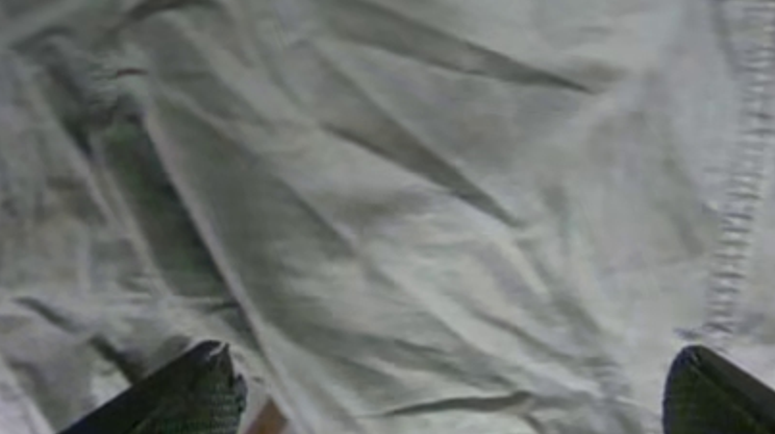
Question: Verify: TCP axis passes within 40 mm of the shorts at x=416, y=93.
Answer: Yes.

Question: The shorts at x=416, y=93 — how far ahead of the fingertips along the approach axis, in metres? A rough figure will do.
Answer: About 0.17 m.

